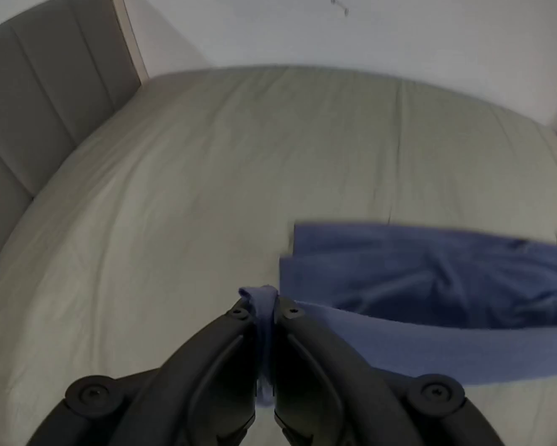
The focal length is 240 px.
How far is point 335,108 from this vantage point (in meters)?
0.374

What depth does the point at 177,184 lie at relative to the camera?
28.5 cm

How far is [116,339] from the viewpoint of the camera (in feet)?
0.580

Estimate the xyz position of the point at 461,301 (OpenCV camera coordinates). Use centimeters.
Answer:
(17.5, 7.9, 18.0)

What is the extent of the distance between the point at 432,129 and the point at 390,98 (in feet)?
0.370

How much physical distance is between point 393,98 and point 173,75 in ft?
1.880

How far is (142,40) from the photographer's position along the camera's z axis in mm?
500

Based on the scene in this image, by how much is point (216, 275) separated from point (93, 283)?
0.147 meters

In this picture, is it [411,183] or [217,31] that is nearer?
[411,183]

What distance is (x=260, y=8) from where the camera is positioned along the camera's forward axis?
1.369 feet

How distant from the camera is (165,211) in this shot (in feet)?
0.856

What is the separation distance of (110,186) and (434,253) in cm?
42.0

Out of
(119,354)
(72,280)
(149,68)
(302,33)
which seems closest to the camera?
(119,354)

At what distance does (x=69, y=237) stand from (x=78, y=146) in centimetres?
31.3

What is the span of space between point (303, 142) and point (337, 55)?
370 millimetres

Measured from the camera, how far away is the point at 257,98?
40.4 cm

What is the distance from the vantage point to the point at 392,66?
1.575 ft

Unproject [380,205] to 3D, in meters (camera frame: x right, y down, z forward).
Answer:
(0.116, -0.018, 0.255)

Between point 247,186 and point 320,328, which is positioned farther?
point 247,186

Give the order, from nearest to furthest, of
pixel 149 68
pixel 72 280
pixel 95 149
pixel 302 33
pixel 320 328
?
pixel 320 328 → pixel 72 280 → pixel 95 149 → pixel 302 33 → pixel 149 68

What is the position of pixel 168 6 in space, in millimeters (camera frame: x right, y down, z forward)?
(-290, -578, 413)

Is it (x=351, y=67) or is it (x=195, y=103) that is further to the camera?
(x=351, y=67)

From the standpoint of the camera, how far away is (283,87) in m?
0.429
